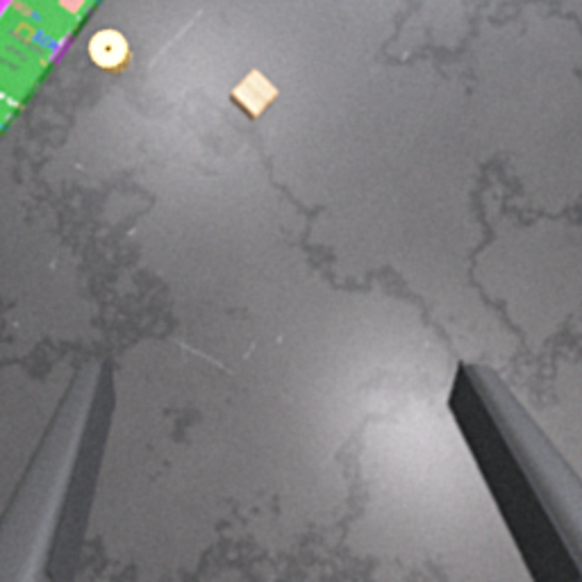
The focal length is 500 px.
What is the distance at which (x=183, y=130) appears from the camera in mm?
291

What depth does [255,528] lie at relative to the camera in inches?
13.31

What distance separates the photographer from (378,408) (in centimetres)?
33.8

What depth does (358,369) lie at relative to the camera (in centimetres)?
33.2

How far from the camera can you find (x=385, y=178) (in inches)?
12.42

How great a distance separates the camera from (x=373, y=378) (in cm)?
33.5

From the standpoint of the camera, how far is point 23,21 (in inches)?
9.99

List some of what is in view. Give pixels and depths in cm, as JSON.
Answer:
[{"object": "gear", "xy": [110, 53], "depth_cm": 25.9}, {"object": "book", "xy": [14, 30], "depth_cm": 25.4}, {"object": "cube", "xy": [253, 96], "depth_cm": 27.5}]

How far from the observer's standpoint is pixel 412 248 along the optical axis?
325mm
